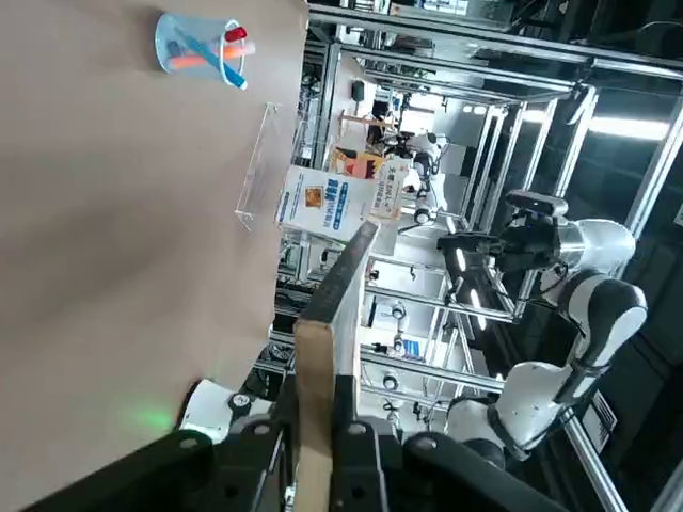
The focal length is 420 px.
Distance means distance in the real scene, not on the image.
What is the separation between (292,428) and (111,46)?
0.55 metres

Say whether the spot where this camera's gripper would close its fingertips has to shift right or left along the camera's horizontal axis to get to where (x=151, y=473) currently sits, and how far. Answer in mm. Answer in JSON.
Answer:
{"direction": "left", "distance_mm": 35}

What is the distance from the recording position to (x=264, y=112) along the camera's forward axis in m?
1.07

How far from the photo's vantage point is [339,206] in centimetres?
109.0

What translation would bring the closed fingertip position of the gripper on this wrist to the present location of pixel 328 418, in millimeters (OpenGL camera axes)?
(4, 3, 29)

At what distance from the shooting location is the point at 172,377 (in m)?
0.85

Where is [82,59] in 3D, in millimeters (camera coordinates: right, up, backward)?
(-289, 225, -455)

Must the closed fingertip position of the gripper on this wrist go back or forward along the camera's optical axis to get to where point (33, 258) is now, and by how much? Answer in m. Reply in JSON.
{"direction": "forward", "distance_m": 0.288}

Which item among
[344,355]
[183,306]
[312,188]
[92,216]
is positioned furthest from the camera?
[312,188]

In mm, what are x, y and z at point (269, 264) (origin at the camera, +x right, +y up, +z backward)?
(-257, -7, -1446)

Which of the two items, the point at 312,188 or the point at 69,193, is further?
the point at 312,188

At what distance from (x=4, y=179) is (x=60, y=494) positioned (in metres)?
0.43

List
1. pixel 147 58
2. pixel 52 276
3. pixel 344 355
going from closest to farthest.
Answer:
pixel 344 355
pixel 52 276
pixel 147 58

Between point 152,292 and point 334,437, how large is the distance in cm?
67.0

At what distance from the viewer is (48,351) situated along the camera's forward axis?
494 millimetres

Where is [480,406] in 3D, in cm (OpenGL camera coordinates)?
(32.6, -34.4, -97.9)

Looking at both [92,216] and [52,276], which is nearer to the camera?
[52,276]

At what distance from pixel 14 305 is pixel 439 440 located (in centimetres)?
49.6

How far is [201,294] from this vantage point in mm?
909

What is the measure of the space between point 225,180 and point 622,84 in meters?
1.24

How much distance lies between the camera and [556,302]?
27.96 inches

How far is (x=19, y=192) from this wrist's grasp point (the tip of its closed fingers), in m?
0.42

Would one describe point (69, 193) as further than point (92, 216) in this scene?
No

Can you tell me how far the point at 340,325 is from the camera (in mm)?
139

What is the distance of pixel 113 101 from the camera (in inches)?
20.38

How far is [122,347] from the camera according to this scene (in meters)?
0.65

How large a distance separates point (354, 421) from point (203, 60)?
2.077 ft
